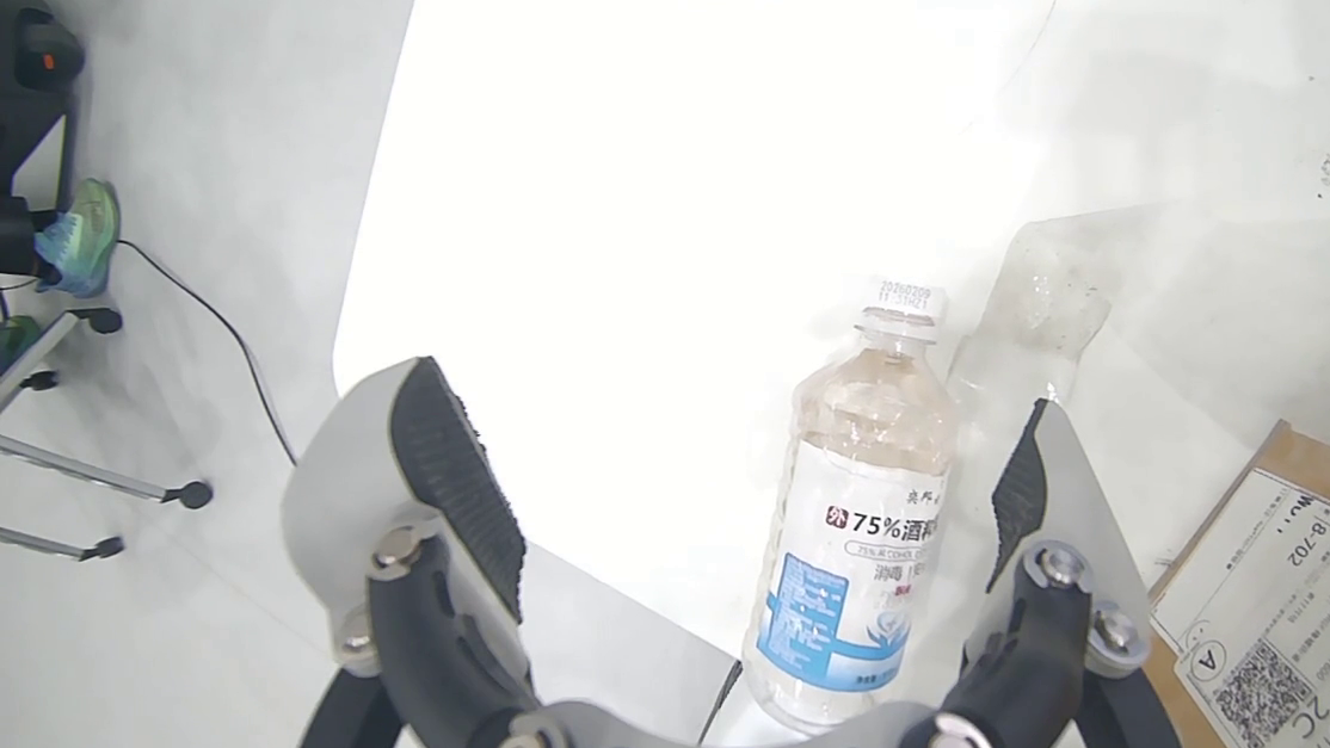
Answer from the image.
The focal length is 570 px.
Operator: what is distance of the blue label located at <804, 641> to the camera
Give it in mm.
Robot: 214 millimeters.
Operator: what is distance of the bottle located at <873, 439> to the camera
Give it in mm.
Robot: 200 millimeters.
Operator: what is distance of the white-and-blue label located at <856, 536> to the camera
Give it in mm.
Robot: 203 millimeters.
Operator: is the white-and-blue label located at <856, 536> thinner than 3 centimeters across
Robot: Nope.
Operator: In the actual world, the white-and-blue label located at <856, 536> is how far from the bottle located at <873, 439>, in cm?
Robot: 3.5 centimeters.
